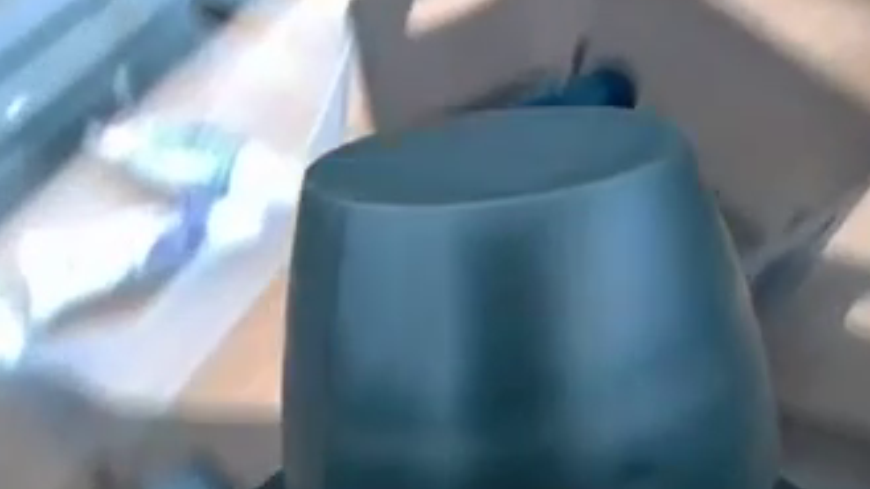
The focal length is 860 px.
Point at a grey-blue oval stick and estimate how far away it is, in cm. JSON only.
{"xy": [524, 384], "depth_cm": 6.9}
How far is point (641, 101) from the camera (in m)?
0.420
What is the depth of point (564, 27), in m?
0.430
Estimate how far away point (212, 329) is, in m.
0.358
